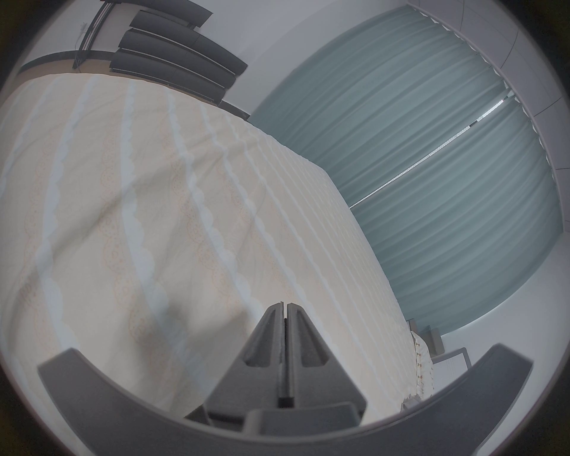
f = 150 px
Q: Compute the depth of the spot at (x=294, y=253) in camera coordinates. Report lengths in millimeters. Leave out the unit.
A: 253
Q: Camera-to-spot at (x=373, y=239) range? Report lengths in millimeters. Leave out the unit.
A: 1238
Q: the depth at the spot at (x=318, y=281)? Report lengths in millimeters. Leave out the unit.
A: 261
